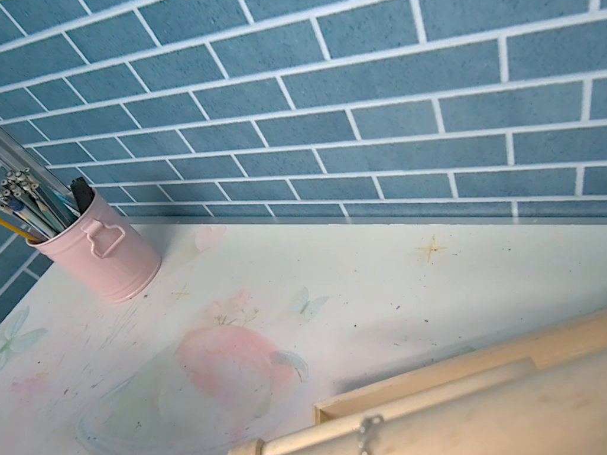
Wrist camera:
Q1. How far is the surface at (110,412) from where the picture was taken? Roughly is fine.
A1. 19 inches.

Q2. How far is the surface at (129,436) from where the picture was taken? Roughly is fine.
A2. 17 inches.

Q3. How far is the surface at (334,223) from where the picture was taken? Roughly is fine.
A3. 21 inches.

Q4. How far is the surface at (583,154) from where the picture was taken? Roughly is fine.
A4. 13 inches.

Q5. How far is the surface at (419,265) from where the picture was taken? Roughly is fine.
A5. 16 inches.

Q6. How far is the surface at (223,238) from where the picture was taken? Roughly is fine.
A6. 24 inches.

